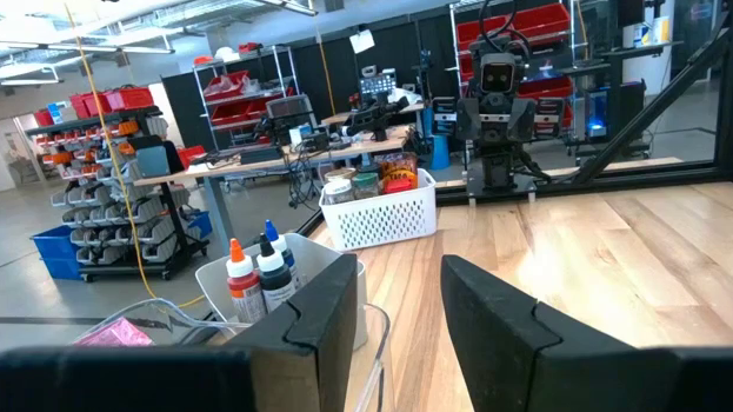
**Question:** Along the viewing direction, how far away is the point at column 146, row 218?
**Answer:** About 2.73 m

**Question:** For this image, determine the depth of the point at column 114, row 77.
**Answer:** About 4.95 m

**Question:** What depth would a depth sensor at the camera report for the point at column 178, row 261?
**Answer:** About 2.94 m

**Question:** Estimate depth: the point at column 435, row 51.
**Answer:** About 4.39 m

**Question:** Could you estimate how far the point at column 225, row 41 is from the camera?
**Answer:** About 4.97 m

**Question:** depth from camera for the point at column 92, row 293
**Answer:** About 2.83 m

